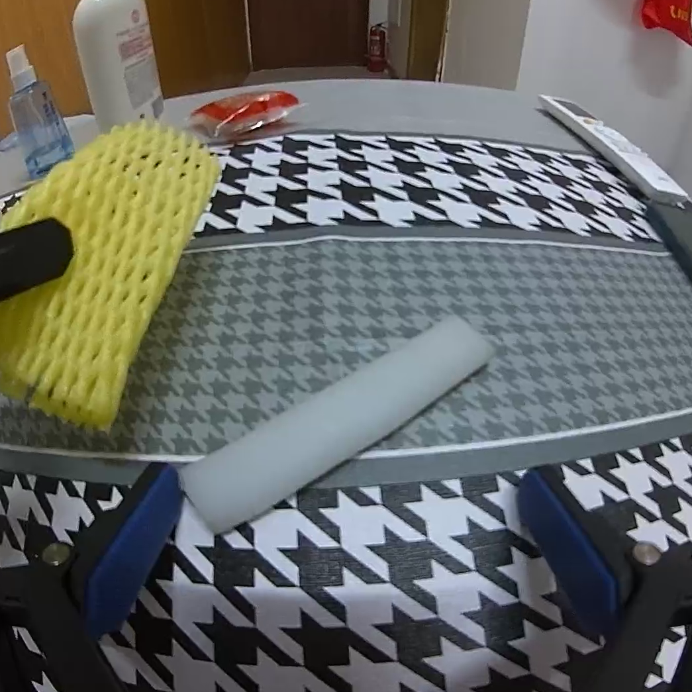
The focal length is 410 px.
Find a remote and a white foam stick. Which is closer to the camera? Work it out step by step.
Remote: pixel (608, 142), depth ≈ 25.6 cm
White foam stick: pixel (236, 483), depth ≈ 10.4 cm
Compare the depths: 10.4 < 25.6
Answer: white foam stick
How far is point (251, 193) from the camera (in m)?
0.21
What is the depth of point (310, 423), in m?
0.12
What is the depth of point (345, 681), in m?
0.08
